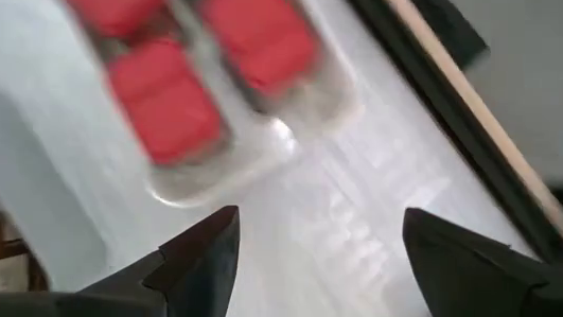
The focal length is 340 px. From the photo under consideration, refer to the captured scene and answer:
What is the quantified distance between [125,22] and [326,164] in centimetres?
17.6

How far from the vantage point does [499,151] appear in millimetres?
275

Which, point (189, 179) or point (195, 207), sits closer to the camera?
point (189, 179)

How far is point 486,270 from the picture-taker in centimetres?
6.7

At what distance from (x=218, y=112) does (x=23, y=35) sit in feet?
0.676

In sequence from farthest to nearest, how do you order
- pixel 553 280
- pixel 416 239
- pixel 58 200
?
pixel 58 200 → pixel 416 239 → pixel 553 280

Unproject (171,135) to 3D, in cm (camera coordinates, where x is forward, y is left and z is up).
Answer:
(19.7, 6.2, 1.3)

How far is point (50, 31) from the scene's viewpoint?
285 mm

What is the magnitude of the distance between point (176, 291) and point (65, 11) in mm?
311

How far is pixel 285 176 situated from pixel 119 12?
0.164m

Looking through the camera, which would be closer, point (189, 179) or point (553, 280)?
point (553, 280)

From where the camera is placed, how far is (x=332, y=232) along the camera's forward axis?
286 mm

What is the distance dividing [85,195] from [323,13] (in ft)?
0.814

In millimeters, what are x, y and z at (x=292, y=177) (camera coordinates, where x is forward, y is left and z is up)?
(287, -9, -16)

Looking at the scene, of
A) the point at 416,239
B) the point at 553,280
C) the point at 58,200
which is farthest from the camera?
the point at 58,200

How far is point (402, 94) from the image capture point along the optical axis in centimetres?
29.6

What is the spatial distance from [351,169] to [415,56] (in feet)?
0.359

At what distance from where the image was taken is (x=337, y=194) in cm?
28.8

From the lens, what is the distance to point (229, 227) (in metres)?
0.091

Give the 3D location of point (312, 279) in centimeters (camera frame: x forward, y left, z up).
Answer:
(28.3, -2.6, -10.0)

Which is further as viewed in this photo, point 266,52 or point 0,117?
point 0,117

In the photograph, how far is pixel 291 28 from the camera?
8.01 inches

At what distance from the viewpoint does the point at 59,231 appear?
0.274 metres
